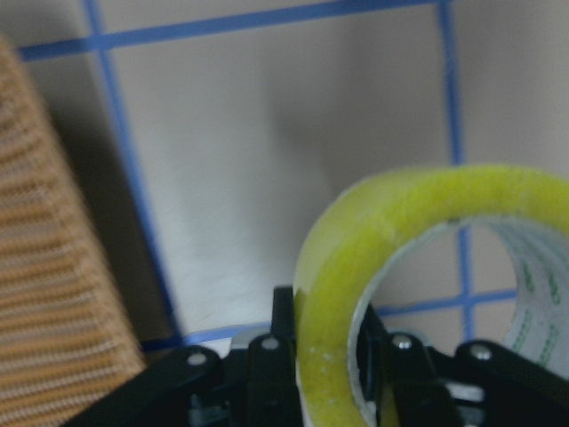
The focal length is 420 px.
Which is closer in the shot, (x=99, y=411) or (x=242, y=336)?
(x=99, y=411)

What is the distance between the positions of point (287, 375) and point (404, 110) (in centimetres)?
24.9

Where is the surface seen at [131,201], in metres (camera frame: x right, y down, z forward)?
(-0.122, -0.008, 0.315)

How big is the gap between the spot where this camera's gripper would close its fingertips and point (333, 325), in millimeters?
40

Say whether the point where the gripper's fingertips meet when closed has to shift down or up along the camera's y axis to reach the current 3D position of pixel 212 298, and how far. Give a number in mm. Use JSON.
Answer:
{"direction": "down", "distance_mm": 31}

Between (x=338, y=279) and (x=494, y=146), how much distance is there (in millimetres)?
250

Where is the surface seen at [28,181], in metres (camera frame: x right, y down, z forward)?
(-0.184, -0.021, 0.289)

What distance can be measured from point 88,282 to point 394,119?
0.839ft

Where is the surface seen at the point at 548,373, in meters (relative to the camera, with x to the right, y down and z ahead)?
(0.061, 0.039, 0.099)

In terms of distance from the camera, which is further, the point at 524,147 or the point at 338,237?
the point at 524,147

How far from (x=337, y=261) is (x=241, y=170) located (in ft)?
0.673

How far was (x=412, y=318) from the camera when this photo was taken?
346 mm

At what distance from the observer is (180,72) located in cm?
29.4

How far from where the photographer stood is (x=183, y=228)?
1.055ft

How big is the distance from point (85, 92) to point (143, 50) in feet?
0.169

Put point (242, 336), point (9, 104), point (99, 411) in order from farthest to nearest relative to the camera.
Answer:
point (9, 104), point (242, 336), point (99, 411)

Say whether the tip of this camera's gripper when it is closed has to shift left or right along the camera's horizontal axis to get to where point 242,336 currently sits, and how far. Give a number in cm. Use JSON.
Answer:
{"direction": "left", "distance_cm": 2.6}

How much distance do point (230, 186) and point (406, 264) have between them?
15.3 cm

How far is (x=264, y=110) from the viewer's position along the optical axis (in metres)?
0.302

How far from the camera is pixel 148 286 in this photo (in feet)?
1.089

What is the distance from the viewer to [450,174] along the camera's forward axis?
4.63 inches

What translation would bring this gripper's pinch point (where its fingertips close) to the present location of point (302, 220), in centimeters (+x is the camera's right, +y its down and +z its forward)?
(-0.3, -3.2, 16.4)

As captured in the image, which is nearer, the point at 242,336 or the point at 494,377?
the point at 494,377

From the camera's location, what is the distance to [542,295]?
0.543ft

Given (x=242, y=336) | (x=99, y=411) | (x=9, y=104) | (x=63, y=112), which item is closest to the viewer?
(x=99, y=411)

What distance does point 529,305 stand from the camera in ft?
0.573

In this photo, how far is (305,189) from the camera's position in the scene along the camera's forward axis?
31.8 cm
